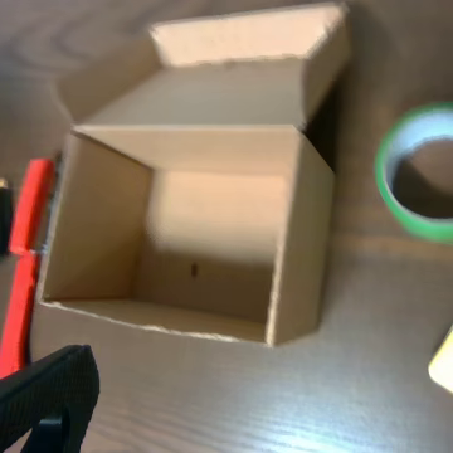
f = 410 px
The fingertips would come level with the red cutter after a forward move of 0.328 metres.
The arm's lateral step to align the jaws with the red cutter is 0.262 metres to the left.
